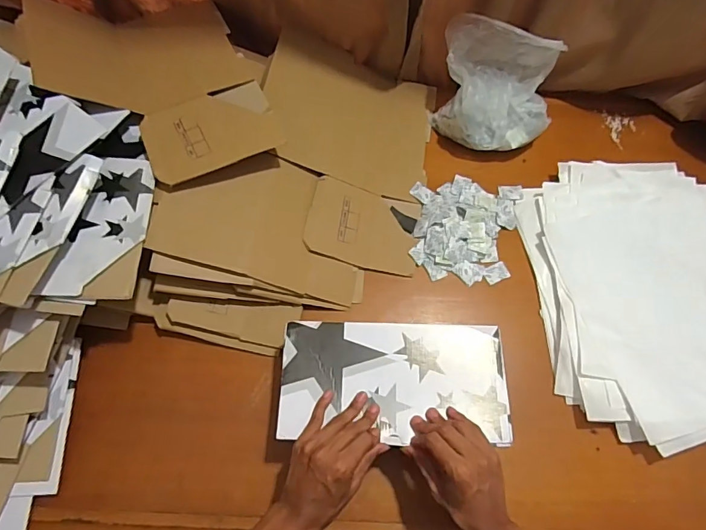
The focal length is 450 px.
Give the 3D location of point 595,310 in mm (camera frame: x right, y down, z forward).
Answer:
(368, 69, 676)

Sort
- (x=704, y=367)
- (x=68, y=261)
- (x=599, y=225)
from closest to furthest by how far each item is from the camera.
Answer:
(x=68, y=261), (x=704, y=367), (x=599, y=225)

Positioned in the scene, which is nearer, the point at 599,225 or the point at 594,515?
the point at 594,515

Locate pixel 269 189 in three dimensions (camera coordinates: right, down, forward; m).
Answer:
(-0.129, -0.117, 0.699)

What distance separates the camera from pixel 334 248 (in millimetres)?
721

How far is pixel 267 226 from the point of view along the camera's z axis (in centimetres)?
68.5

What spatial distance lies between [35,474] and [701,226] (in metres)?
1.063

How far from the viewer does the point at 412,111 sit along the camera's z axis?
0.859m

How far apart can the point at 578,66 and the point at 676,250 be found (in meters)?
0.364

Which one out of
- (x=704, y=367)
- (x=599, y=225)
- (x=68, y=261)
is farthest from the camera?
(x=599, y=225)

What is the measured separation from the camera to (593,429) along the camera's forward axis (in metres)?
0.642

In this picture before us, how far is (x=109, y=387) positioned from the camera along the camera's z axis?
0.676 meters

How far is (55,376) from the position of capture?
2.095 ft

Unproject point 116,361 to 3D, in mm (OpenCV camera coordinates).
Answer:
(-352, 144, 687)

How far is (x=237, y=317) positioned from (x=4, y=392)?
1.003ft

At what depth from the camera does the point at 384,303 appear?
72.1 cm

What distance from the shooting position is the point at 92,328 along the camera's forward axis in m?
0.688

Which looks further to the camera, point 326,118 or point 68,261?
point 326,118

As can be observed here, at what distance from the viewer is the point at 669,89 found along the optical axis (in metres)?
0.807

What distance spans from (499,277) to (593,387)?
0.208 meters

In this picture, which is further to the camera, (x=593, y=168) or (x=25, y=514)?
(x=593, y=168)

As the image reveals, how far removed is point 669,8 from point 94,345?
100.4 cm

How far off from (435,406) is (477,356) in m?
0.084
